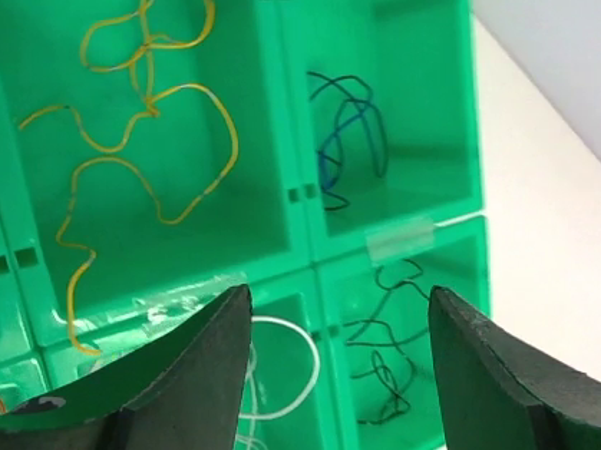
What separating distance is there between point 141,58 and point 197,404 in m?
0.23

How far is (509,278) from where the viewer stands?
0.47m

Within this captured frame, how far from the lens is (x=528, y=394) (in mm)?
74

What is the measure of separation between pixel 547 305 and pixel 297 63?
364 mm

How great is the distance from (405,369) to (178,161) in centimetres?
22.3

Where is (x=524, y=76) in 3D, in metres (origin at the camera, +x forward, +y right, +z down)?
(0.445, 0.182, -0.121)

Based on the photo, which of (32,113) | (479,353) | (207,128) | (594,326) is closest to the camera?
(479,353)

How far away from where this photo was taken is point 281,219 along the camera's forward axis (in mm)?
263

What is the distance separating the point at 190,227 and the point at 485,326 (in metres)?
0.22

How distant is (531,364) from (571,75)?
0.40 m

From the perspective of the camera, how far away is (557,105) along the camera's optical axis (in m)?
0.46

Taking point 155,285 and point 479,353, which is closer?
point 479,353

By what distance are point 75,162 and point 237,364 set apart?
0.631 ft

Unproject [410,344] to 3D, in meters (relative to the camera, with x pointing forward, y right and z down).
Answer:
(0.399, 0.080, 0.086)

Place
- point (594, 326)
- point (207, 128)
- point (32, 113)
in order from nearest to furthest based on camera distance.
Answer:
point (32, 113) < point (207, 128) < point (594, 326)

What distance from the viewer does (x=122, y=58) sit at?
288mm

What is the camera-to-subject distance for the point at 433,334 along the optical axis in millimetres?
139

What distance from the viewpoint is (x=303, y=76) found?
256 mm

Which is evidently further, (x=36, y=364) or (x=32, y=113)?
(x=32, y=113)

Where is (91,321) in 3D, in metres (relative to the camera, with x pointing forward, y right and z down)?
(0.222, -0.080, 0.037)

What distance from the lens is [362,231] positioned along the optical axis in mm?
283

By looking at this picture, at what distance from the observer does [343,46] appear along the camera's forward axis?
34.9cm

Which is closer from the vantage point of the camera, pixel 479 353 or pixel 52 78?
pixel 479 353
